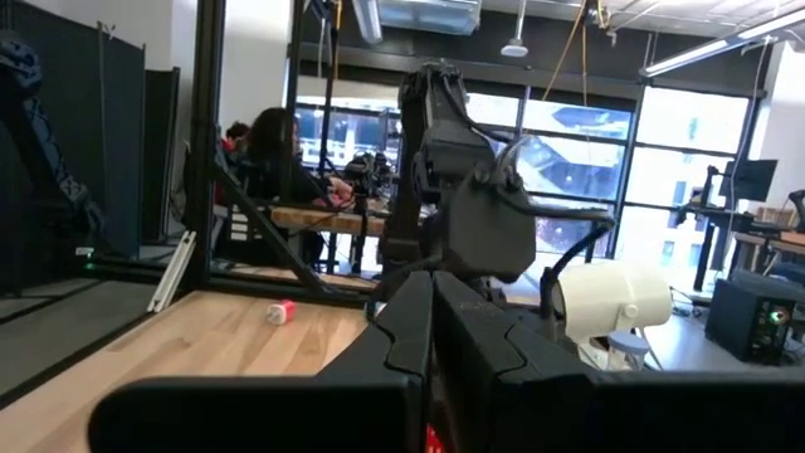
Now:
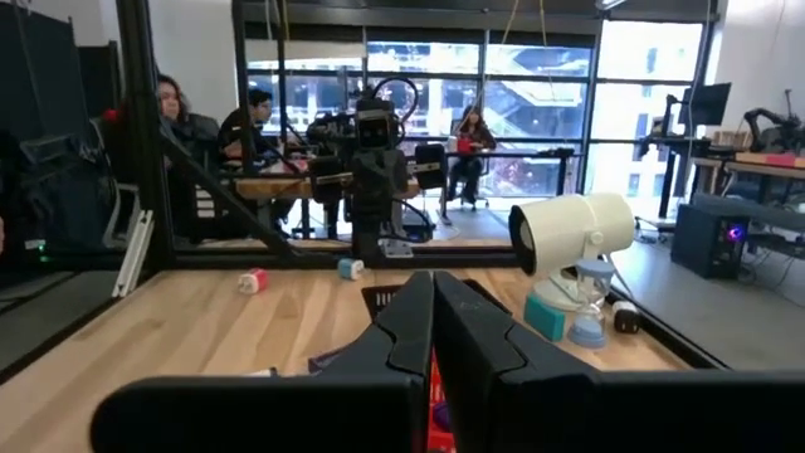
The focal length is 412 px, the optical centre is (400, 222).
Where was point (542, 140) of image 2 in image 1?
[575, 197]
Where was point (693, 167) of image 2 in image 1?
[733, 242]
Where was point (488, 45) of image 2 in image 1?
[528, 101]
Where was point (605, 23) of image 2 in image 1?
[647, 89]
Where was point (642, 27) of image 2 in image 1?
[685, 96]
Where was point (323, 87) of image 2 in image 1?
[363, 125]
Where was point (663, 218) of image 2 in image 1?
[698, 291]
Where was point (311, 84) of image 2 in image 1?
[351, 121]
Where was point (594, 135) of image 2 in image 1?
[629, 198]
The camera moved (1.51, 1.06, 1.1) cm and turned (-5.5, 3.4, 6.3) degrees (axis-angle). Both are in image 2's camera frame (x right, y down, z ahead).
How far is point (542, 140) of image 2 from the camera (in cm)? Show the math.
In image 1: (575, 197)
Lens distortion: small
Without the rotation = (575, 197) rotated by (5.5, -3.4, -6.3) degrees = (543, 140)
Disparity in x = 543 - 542 = 1 px, too small to triangulate
Depth ≈ 416.4 cm
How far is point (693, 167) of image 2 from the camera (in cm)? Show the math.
In image 1: (733, 242)
Lens distortion: small
Without the rotation = (733, 242) rotated by (5.5, -3.4, -6.3) degrees = (694, 169)
Disparity in y = 169 - 167 = 2 px, too small to triangulate
Depth ≈ 338.5 cm
